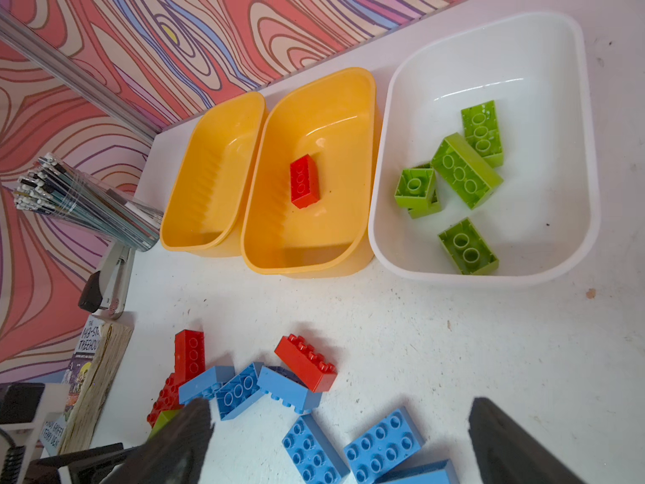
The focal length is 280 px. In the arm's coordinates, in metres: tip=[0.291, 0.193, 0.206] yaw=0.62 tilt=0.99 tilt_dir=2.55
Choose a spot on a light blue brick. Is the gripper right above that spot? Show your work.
Light blue brick: at (390, 441)
Going straight down, the gripper lands at: (437, 398)
Error right in the image: about -0.039 m
Error up in the image: about -0.031 m
Image right, in the arm's axes = (cos(yaw), sin(yaw)) = (cos(0.62), sin(0.62)) = (0.814, 0.581)
Image up, in the arm's axes = (-sin(yaw), cos(yaw)) = (-0.581, 0.814)
Move = error right * image right + error up * image up = -0.039 * (0.814, 0.581) + (-0.031) * (-0.581, 0.814) = (-0.014, -0.048) m
Goal = tip + move = (0.291, 0.193) + (-0.014, -0.048) = (0.277, 0.145) m
Length of the move = sqrt((-0.014)^2 + (-0.048)^2) = 0.050 m
Lined up (within 0.02 m)? 0.050 >= 0.02, so no
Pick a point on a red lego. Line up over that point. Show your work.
Red lego: at (317, 373)
Going straight down, the gripper lands at: (437, 398)
Error right in the image: about -0.105 m
Error up in the image: about 0.021 m
Image right, in the arm's axes = (cos(yaw), sin(yaw)) = (cos(0.62), sin(0.62)) = (0.814, 0.581)
Image up, in the arm's axes = (-sin(yaw), cos(yaw)) = (-0.581, 0.814)
Move = error right * image right + error up * image up = -0.105 * (0.814, 0.581) + 0.021 * (-0.581, 0.814) = (-0.098, -0.044) m
Goal = tip + move = (0.291, 0.193) + (-0.098, -0.044) = (0.193, 0.149) m
Length of the move = sqrt((-0.098)^2 + (-0.044)^2) = 0.107 m
Lined up already (within 0.02 m)? 0.107 >= 0.02, so no
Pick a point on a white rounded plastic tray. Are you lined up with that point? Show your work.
White rounded plastic tray: at (514, 62)
Going straight down, the gripper lands at: (437, 398)
Error right in the image: about 0.127 m
Error up in the image: about 0.295 m
Image right, in the arm's axes = (cos(yaw), sin(yaw)) = (cos(0.62), sin(0.62)) = (0.814, 0.581)
Image up, in the arm's axes = (-sin(yaw), cos(yaw)) = (-0.581, 0.814)
Move = error right * image right + error up * image up = 0.127 * (0.814, 0.581) + 0.295 * (-0.581, 0.814) = (-0.068, 0.314) m
Goal = tip + move = (0.291, 0.193) + (-0.068, 0.314) = (0.223, 0.507) m
Length of the move = sqrt((-0.068)^2 + 0.314^2) = 0.321 m
Lined up (within 0.02 m)? 0.321 >= 0.02, so no
